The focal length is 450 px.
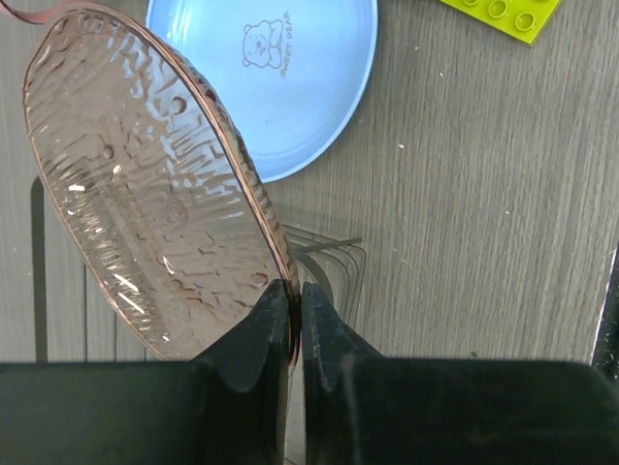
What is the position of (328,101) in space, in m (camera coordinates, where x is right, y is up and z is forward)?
(0.013, 0.089, 0.304)

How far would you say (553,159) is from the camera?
25.2 cm

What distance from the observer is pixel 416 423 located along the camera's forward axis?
3.1cm

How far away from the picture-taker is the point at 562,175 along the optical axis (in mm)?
251

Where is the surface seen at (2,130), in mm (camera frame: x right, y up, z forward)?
(-378, 125, 535)

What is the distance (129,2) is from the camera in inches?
15.51

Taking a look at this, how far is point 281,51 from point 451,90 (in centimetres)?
12.7

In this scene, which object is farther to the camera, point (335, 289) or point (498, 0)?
point (335, 289)

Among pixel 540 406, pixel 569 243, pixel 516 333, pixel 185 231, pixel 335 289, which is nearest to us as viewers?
pixel 540 406

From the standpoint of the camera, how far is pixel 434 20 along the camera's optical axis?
27.0 centimetres

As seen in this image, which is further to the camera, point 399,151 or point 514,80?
point 399,151

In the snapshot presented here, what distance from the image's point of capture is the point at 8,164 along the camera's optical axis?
0.54 meters

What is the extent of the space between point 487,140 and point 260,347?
23.1 cm

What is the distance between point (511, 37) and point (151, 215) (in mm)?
220

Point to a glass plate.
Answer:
[153, 209]

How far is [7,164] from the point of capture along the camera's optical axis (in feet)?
1.78

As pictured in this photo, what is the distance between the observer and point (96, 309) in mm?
501

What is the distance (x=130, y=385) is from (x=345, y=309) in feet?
1.02
